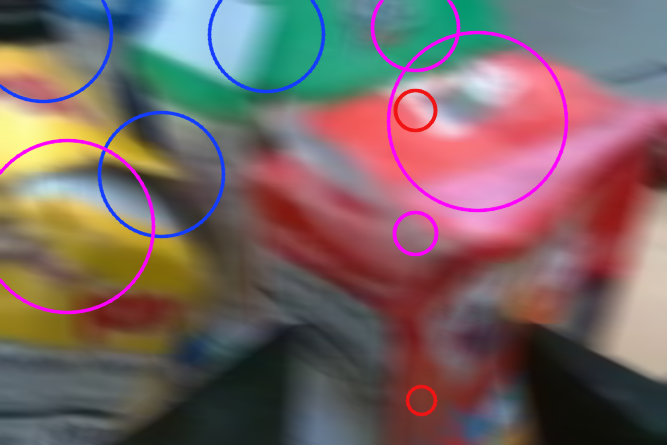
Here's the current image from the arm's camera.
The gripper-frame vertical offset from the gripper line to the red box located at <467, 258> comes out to 0.025 m up.
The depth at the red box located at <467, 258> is 0.082 m.
